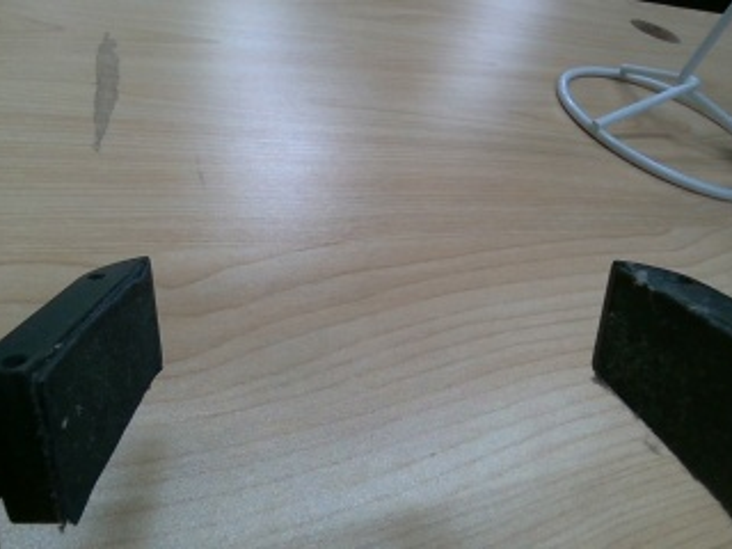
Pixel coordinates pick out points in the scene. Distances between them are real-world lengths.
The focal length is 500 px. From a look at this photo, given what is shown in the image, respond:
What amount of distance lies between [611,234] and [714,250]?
0.175 ft

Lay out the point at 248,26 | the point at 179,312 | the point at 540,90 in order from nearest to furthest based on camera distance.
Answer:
the point at 179,312, the point at 248,26, the point at 540,90

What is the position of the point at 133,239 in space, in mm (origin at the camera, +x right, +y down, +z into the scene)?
(-70, -11, 145)

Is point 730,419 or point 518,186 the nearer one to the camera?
point 730,419

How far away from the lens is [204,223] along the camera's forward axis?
0.158m

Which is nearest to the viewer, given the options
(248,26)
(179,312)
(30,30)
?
(179,312)

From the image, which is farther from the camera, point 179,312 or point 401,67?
point 401,67

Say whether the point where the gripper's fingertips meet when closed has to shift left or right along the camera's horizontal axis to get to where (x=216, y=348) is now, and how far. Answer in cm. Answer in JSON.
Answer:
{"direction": "left", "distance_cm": 4.0}

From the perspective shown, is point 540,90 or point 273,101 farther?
point 540,90

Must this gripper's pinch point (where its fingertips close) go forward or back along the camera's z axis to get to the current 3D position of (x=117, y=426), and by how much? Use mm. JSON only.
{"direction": "back", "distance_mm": 36}

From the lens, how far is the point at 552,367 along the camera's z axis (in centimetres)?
15.7

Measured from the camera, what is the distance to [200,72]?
219 millimetres

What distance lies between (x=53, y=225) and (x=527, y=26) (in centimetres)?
37.0

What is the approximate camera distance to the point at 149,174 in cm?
16.6

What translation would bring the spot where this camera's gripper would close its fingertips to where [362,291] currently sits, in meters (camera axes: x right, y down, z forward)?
(-0.002, -0.002, 0.043)

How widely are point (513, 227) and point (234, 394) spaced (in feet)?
0.430

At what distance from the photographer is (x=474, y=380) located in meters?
0.146

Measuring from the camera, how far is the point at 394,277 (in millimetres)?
165

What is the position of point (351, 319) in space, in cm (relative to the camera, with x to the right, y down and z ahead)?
(-0.5, 1.3, 14.8)

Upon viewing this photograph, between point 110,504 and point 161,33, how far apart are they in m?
0.219

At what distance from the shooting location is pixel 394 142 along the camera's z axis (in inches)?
8.70

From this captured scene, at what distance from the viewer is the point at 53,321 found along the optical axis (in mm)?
67

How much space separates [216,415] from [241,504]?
0.071 ft

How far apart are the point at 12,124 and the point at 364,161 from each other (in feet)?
0.428

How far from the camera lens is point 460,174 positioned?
0.716 feet

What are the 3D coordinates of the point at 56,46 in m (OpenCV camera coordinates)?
(-0.134, -0.099, 0.203)

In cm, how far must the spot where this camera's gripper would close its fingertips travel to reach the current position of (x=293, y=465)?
4.1
